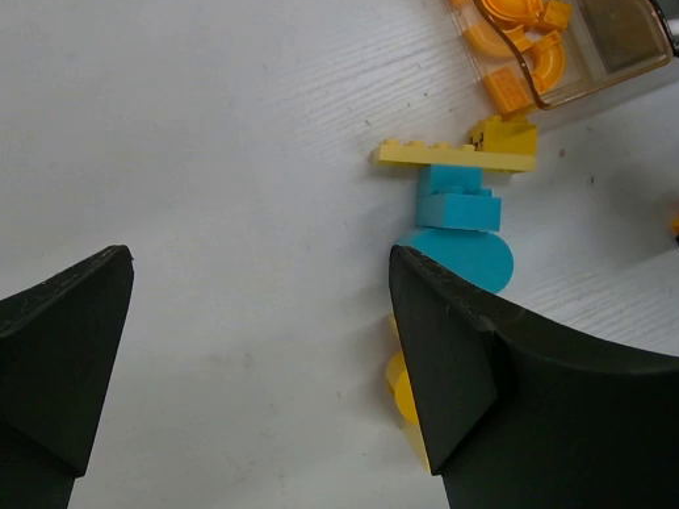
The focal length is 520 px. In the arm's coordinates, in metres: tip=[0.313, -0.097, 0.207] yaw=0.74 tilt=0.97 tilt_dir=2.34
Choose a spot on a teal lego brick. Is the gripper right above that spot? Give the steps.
Teal lego brick: pixel (459, 212)
Going straight down, the gripper lands at: (279, 247)
Error right in the image ≈ 0.100 m
Error up in the image ≈ 0.020 m
Image right, in the arm's axes = (cos(yaw), sin(yaw)) = (cos(0.74), sin(0.74)) = (0.738, 0.674)
Image up, in the arm's axes = (-sin(yaw), cos(yaw)) = (-0.674, 0.738)
Move = error right × image right + error up × image up = 0.100 × (0.738, 0.674) + 0.020 × (-0.674, 0.738) = (0.060, 0.082) m
Target = tip + move = (0.313, -0.097) + (0.060, 0.082) = (0.373, -0.015) m
Length of the move = √(0.060² + 0.082²) = 0.102 m
Lined up (within 0.02 m)? 0.102 ≥ 0.02, so no
